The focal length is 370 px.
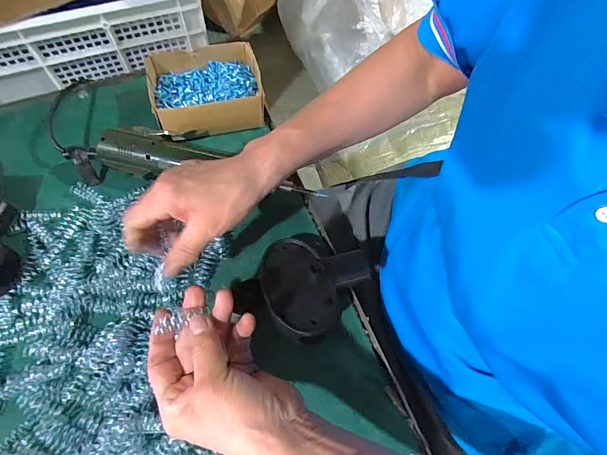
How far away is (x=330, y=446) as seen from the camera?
241mm

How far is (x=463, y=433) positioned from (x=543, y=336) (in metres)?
0.186

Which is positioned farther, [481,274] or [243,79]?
[243,79]

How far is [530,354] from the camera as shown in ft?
0.851

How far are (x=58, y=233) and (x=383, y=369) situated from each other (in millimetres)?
361

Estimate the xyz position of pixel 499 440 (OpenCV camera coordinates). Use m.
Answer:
(0.180, 0.196, 0.345)

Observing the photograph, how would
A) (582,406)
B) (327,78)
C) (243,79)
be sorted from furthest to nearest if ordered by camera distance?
(327,78), (243,79), (582,406)

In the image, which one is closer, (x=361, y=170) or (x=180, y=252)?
(x=180, y=252)

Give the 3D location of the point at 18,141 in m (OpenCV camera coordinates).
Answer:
(-0.337, -0.102, 0.443)

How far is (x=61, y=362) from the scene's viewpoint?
0.339 meters

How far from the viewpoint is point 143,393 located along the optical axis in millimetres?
330

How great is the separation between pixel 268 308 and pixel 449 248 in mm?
172

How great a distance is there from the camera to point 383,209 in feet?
1.610

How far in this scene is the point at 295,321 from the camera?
13.06 inches

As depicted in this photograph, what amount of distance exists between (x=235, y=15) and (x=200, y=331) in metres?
0.831

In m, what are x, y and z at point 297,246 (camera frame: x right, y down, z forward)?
(-0.006, 0.020, 0.378)

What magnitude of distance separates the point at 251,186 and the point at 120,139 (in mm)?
198

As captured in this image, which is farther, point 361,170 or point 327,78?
point 327,78

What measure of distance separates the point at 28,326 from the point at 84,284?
60 mm

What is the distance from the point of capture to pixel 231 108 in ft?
1.413

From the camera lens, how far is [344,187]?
0.536m

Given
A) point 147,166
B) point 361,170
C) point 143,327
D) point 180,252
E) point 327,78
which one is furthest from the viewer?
point 327,78

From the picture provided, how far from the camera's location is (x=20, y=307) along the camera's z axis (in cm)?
36.2
